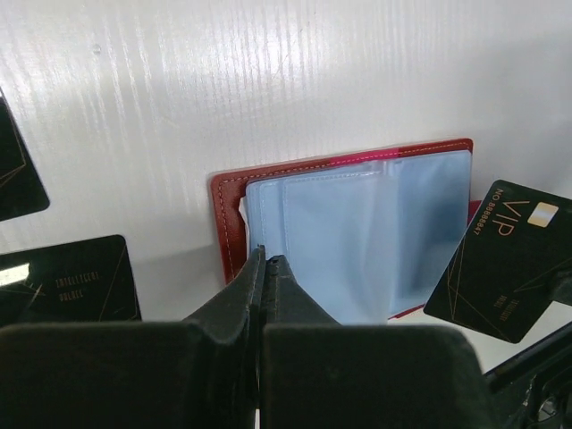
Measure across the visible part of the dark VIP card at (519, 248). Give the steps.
Physical size ≈ 7.9 cm
Edge pixels: (475, 330), (549, 194)
Size in the image = √((549 − 475)² + (330 − 194)²) = 155 px
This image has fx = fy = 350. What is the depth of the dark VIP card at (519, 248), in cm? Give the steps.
Distance = focal length × physical size / size in the image = 350 × 7.9 / 155 = 17.8 cm
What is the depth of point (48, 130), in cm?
12.1
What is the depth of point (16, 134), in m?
0.117
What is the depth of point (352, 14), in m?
0.159
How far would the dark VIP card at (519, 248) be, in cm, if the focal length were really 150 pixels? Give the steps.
Distance = focal length × physical size / size in the image = 150 × 7.9 / 155 = 7.6 cm
